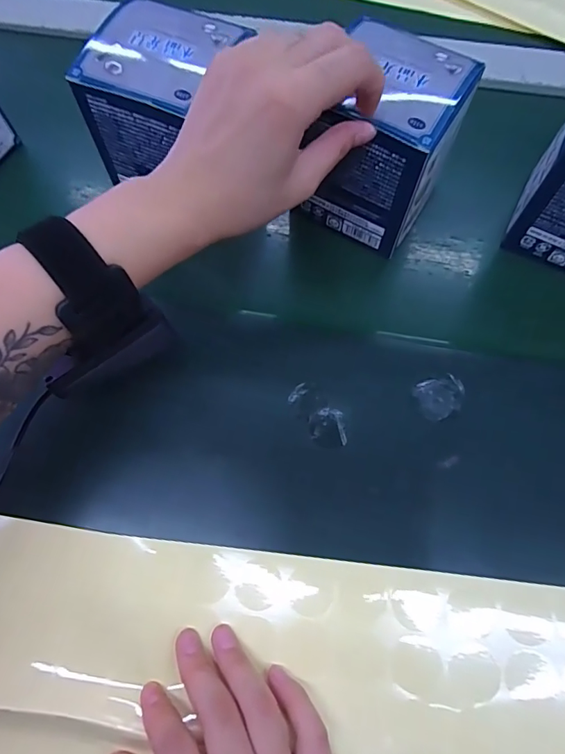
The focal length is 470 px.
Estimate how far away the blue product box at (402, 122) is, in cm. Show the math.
Endpoints: (423, 39), (340, 233)
Physical size ≈ 13.0 cm
Size in the image = sqrt((423 - 340)^2 + (233 - 39)^2) = 211 px
Distance from the camera = focal length * physical size / size in the image = 470 * 13.0 / 211 = 29.0 cm
